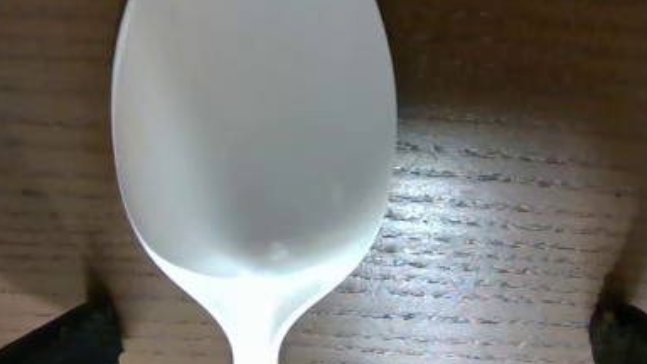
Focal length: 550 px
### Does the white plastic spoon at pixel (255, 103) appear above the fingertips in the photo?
yes

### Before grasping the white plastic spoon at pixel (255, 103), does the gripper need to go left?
yes

